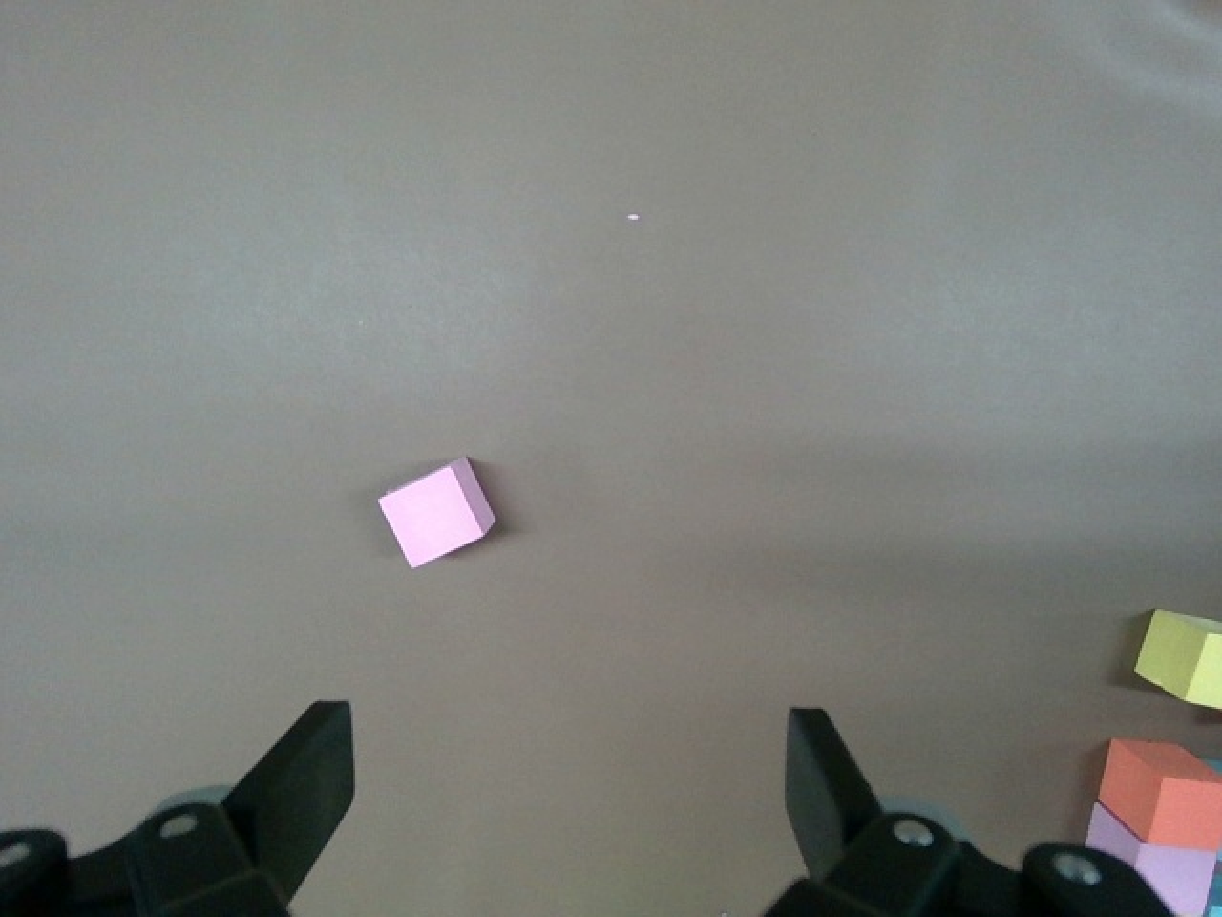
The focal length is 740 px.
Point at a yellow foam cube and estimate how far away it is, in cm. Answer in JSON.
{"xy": [1180, 650], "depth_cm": 59.4}
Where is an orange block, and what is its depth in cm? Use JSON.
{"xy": [1159, 788], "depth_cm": 58.7}
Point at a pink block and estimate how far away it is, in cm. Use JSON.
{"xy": [440, 514], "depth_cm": 56.1}
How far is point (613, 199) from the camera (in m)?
0.587
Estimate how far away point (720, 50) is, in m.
0.572
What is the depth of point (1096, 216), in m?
0.589
